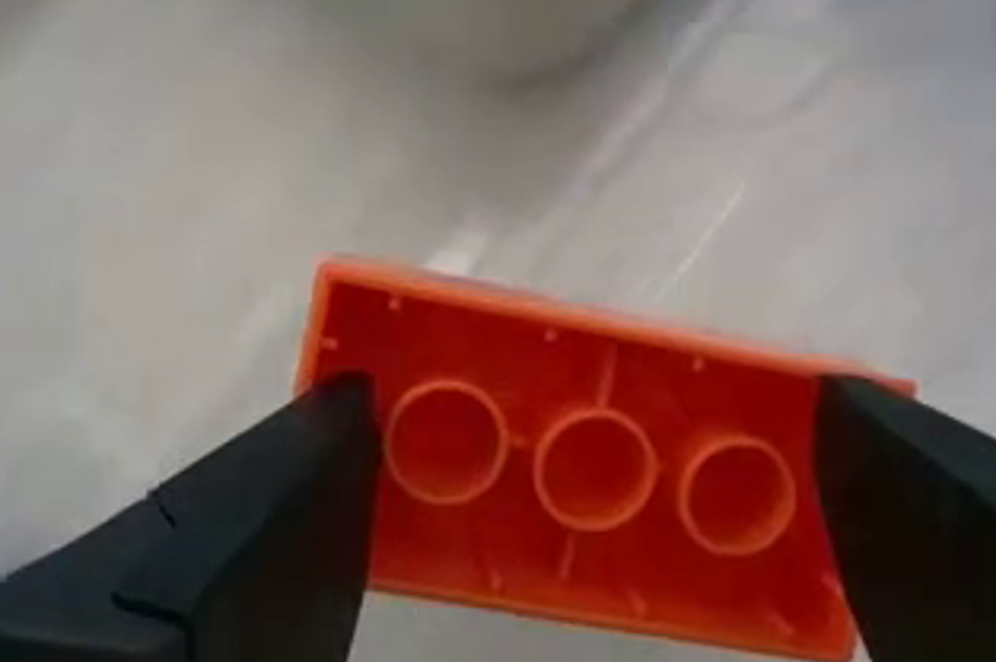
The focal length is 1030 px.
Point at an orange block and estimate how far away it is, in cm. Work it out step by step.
Position in the image: (577, 475)
Edges: (561, 618), (611, 320)
Apparent size = sqrt((611 - 561)**2 + (618 - 320)**2) = 302 px
True size ~ 3.1 cm
Depth = focal length * true size / apparent size = 1030 * 3.1 / 302 = 10.6 cm
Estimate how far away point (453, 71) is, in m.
0.220
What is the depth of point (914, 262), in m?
0.212
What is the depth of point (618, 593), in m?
0.108
